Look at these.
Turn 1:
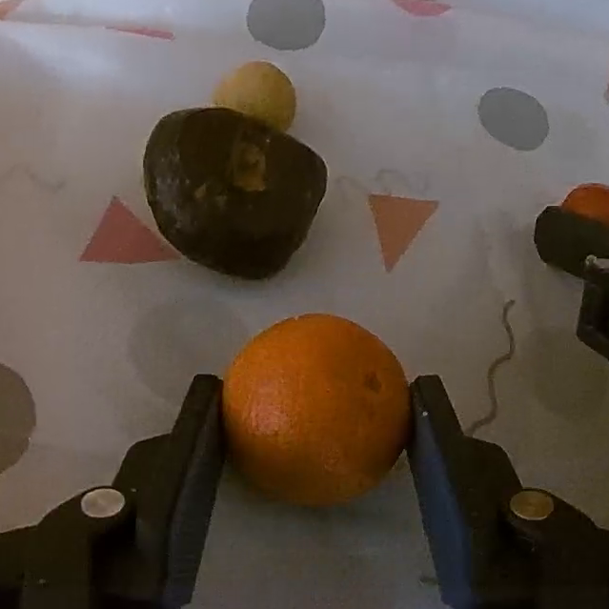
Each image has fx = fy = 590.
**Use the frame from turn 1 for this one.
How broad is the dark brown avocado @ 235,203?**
46 mm

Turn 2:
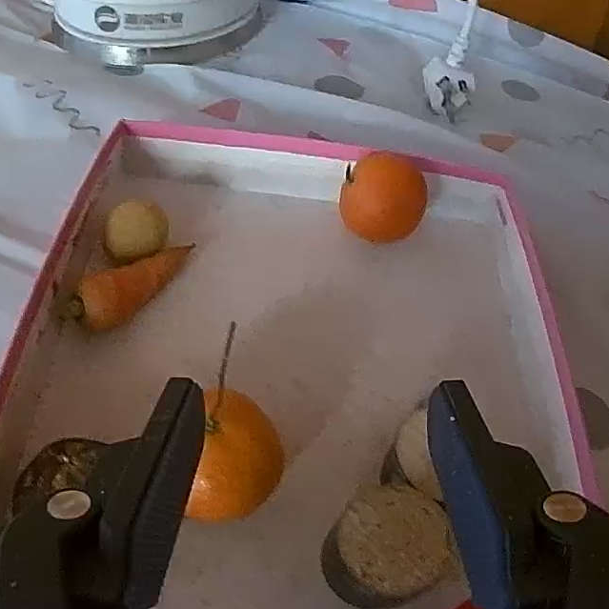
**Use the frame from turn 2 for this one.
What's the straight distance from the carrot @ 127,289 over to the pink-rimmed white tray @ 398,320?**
108 mm

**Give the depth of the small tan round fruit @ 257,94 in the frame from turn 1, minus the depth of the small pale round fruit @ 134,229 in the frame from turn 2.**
-43 mm

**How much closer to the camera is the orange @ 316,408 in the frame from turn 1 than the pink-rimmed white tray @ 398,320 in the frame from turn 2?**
138 mm

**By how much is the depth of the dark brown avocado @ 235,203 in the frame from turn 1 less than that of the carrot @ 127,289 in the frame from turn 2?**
65 mm

